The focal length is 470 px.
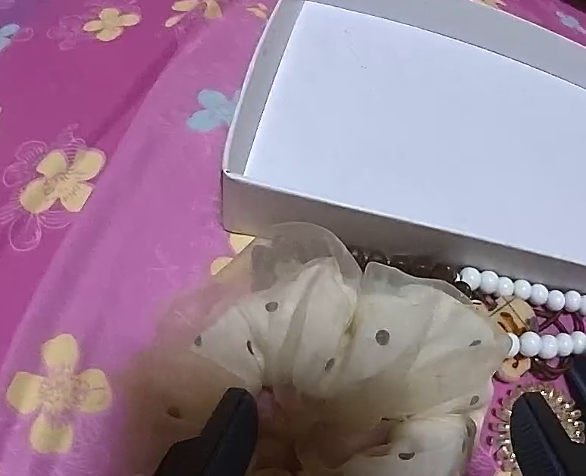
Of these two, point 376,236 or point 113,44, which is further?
point 113,44

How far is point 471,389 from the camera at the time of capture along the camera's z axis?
137mm

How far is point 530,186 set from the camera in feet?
0.74

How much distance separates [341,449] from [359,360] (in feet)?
0.09

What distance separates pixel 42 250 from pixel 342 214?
11.8 cm

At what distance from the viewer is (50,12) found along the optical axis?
26.7 centimetres

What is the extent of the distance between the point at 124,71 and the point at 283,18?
92mm

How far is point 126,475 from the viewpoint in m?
0.13

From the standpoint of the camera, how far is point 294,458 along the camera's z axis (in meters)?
0.12

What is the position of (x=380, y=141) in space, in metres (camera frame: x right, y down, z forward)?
(0.042, -0.048, 0.225)

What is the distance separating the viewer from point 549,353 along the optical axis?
15.4cm

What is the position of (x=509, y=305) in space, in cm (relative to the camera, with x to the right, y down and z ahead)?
(8.6, 2.6, 17.1)

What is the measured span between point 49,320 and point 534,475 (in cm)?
15.8

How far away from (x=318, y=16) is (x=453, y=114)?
11.4 centimetres

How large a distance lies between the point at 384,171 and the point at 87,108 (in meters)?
0.15

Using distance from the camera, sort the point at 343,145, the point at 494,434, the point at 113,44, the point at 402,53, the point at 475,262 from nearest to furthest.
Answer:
the point at 494,434, the point at 475,262, the point at 343,145, the point at 113,44, the point at 402,53

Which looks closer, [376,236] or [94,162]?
[376,236]

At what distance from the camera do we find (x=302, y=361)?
126 mm

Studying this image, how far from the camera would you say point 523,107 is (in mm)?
266

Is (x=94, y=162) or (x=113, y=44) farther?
(x=113, y=44)

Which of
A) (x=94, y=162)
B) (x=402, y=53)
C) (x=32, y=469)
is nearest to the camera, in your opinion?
(x=32, y=469)

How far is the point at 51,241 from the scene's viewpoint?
17.0 cm

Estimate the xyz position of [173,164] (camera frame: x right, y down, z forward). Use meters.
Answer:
(-0.053, -0.033, 0.199)
